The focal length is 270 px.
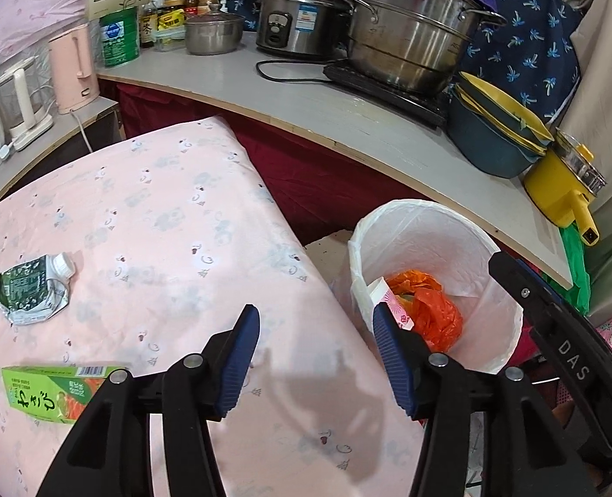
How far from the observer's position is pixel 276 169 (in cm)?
59.4

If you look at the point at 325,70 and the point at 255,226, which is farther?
the point at 325,70

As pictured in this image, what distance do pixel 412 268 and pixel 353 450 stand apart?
330 millimetres

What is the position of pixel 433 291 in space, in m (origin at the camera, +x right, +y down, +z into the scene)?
(0.177, 0.062, 0.343)

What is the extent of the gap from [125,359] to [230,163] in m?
0.275

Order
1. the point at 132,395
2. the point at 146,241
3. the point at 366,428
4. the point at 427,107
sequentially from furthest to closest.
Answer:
the point at 427,107, the point at 146,241, the point at 366,428, the point at 132,395

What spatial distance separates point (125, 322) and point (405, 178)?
38.8 cm

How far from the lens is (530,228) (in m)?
0.354

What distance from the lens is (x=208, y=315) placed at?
0.748 feet

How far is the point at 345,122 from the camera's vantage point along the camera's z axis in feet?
1.359

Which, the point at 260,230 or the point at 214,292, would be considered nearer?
the point at 214,292

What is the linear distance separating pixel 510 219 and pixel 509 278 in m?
0.322

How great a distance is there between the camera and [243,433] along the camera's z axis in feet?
0.570

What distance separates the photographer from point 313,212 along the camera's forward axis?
0.640 m

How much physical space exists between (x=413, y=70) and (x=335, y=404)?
57.7 centimetres

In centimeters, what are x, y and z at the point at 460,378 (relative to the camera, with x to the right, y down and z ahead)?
(4.5, 3.9, 6.3)

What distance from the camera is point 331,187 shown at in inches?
21.89

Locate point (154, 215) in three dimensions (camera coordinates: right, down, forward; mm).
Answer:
(-180, -37, 281)

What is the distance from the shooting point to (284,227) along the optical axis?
0.300 m

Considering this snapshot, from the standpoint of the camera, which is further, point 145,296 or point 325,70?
point 325,70

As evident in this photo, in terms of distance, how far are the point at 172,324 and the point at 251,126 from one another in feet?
1.471

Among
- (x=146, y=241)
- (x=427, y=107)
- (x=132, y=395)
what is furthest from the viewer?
(x=427, y=107)

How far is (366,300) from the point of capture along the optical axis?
0.798 feet
